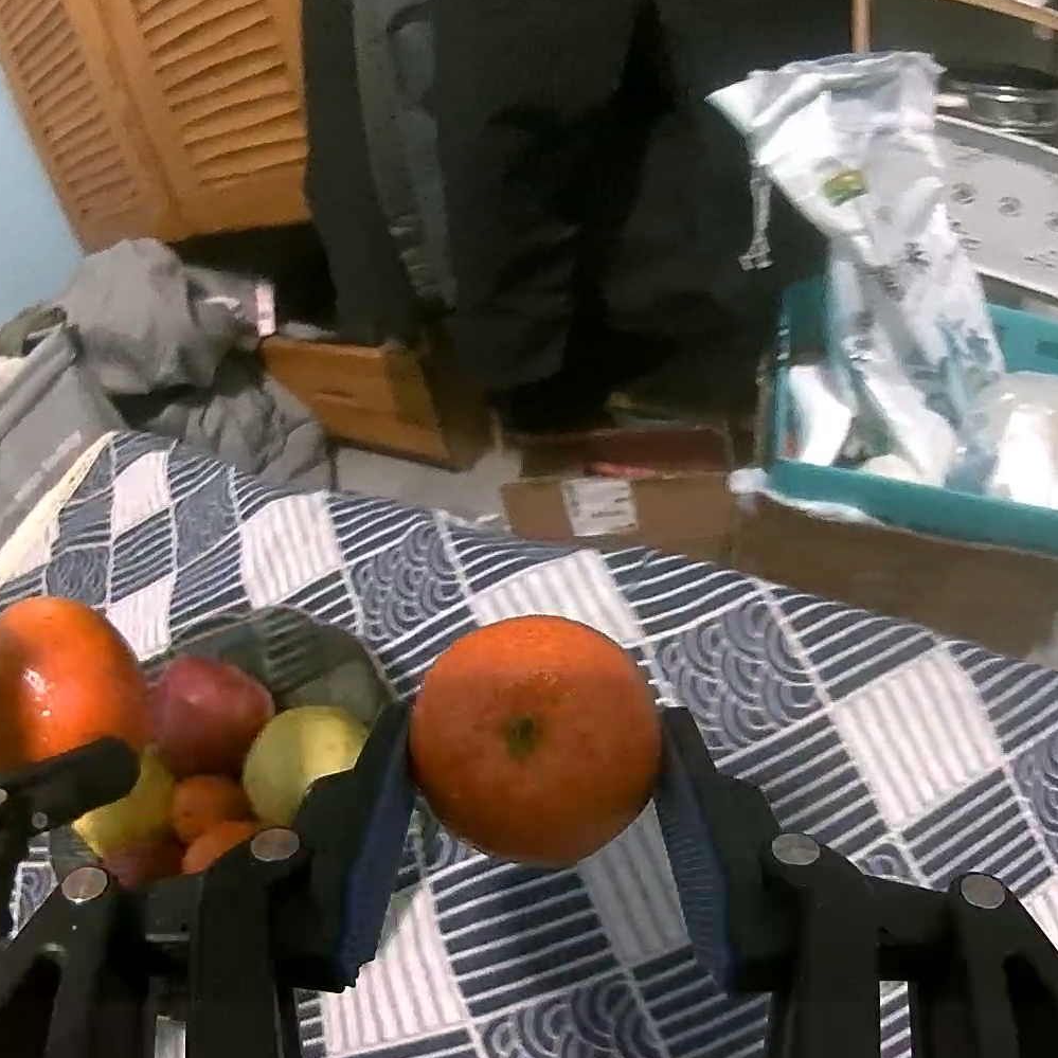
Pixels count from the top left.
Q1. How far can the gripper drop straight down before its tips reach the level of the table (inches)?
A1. Roughly 7.0 in

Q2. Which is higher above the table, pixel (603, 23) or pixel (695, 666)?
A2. Pixel (603, 23)

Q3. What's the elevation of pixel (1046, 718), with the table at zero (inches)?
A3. Roughly 1.0 in

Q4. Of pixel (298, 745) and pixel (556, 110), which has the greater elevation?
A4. Pixel (556, 110)

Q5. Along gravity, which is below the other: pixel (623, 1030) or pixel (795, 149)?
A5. Pixel (623, 1030)

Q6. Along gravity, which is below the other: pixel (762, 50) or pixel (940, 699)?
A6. Pixel (940, 699)

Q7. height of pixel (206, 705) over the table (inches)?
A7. Roughly 0.8 in

